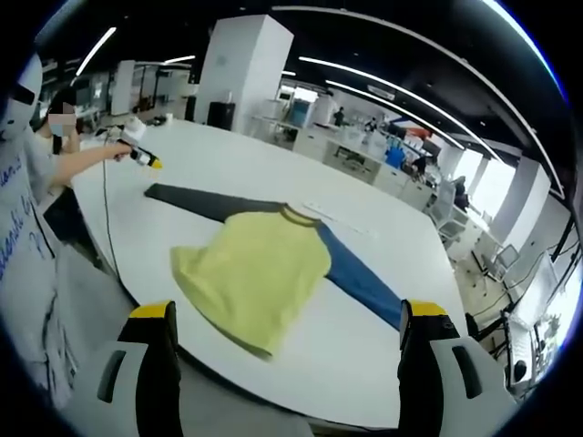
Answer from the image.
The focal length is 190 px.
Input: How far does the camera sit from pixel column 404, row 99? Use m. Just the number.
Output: 4.173
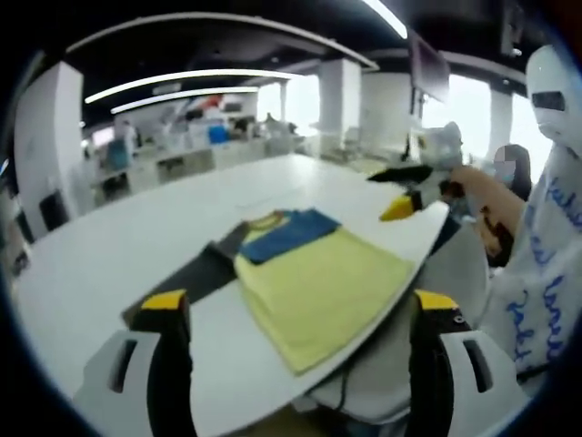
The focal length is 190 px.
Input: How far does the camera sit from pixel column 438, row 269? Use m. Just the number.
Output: 0.358
